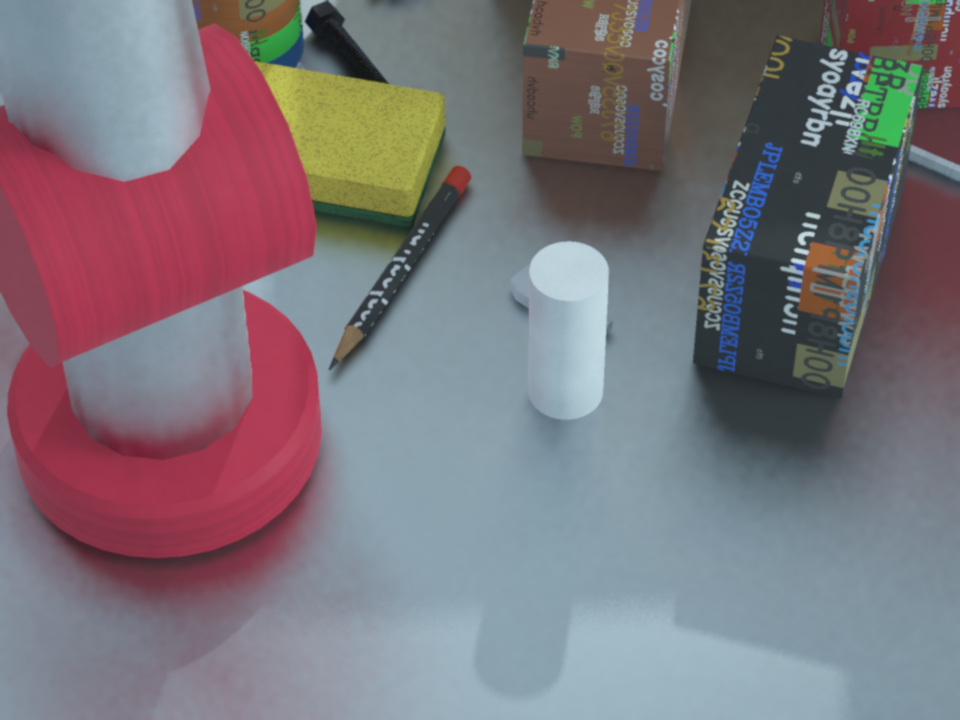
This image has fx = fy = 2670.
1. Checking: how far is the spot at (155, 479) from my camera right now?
Approx. 108.6 cm
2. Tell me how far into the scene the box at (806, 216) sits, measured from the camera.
Approx. 111.8 cm
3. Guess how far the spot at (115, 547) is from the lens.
Approx. 109.8 cm
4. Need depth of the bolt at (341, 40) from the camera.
Approx. 128.3 cm
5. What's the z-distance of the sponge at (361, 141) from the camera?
Approx. 121.9 cm
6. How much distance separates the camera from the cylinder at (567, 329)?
Approx. 110.3 cm
